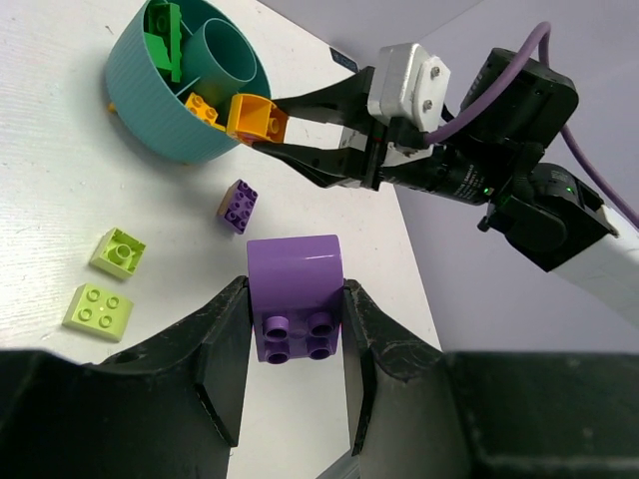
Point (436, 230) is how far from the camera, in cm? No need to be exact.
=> approximately 85 cm
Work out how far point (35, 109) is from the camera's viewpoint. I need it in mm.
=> approximately 329 mm
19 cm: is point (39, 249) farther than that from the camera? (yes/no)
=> yes
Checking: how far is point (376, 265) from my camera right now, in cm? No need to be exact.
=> approximately 70 cm
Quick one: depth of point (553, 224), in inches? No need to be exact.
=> approximately 12 in
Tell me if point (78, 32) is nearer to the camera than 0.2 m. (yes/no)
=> no
